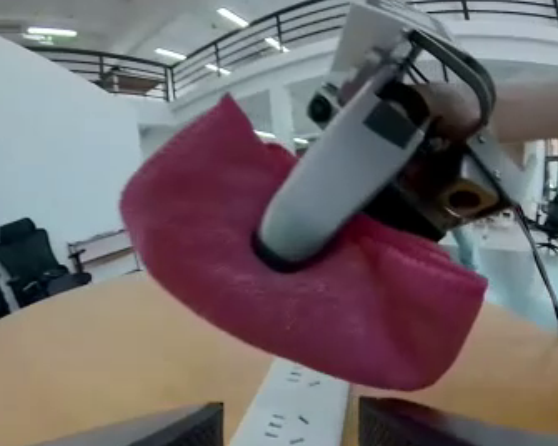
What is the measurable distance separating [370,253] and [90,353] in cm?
36.6

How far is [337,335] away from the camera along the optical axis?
0.320 ft

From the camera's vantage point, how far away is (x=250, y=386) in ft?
0.649

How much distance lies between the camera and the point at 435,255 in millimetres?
104

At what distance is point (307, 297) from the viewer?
0.103m

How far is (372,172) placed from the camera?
109mm

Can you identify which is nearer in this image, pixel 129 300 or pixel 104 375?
pixel 104 375

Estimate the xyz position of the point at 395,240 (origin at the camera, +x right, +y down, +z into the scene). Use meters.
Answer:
(0.054, 0.007, 0.110)

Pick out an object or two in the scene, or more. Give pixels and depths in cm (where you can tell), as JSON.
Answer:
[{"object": "red cloth", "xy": [298, 275], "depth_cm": 10.7}, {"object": "white power strip", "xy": [293, 425]}]

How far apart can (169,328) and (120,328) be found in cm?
8.6

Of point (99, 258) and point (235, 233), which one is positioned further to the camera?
point (99, 258)

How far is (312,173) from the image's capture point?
11.0cm

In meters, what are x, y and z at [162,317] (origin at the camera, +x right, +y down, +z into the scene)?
(-0.182, 0.138, 0.354)

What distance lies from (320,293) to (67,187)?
342.1cm

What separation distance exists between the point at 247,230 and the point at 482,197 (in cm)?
13.3

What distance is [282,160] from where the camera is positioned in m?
0.123

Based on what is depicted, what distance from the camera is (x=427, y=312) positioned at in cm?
9.6

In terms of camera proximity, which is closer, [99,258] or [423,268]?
[423,268]
